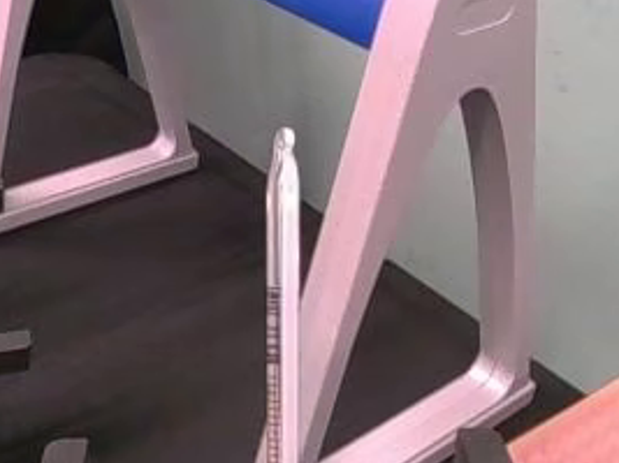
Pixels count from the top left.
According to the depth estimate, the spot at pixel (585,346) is eight hundred forty-two millimetres from the camera.
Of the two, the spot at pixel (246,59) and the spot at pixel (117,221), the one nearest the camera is the spot at pixel (117,221).
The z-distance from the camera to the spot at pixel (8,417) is four hundred thirty-nine millimetres.
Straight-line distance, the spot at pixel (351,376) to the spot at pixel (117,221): one hundred ninety-one millimetres.
